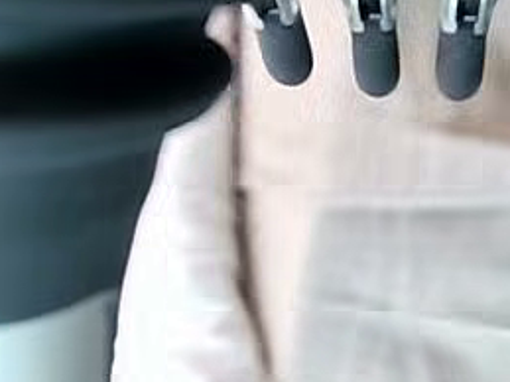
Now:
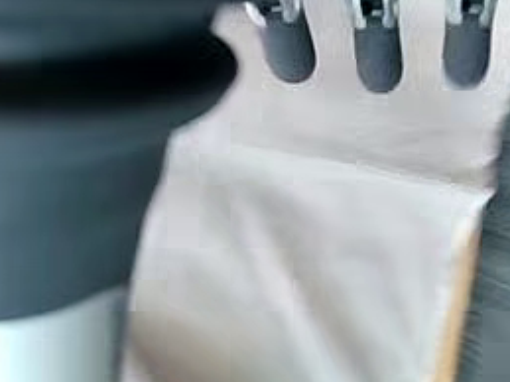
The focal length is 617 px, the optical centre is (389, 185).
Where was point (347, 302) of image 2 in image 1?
out of view
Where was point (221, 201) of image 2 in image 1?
[395, 356]
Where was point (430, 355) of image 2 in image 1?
out of view
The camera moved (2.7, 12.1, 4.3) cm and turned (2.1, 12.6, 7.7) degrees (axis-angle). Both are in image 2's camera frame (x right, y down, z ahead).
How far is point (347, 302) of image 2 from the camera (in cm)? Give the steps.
Match in image 1: out of view, so can't triangulate
Depth ≈ 41.4 cm
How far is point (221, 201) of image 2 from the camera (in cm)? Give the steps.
Match in image 1: (395, 356)
Lens distortion: small
Corrected for the turn = (395, 356) rotated by (-2.1, -12.6, -7.7) degrees = (283, 391)
Shift in y = 391 − 201 = 190 px
Pixels from centre = 391 − 185 = 206 px
Depth = (focal length × move down − pixels from centre × move ahead) ÷ shift = (617 × 12.1 − 206 × 4.3) ÷ 190 = (7465.7 − 885.8) ÷ 190 = 6579.9 ÷ 190 = 34.6 cm
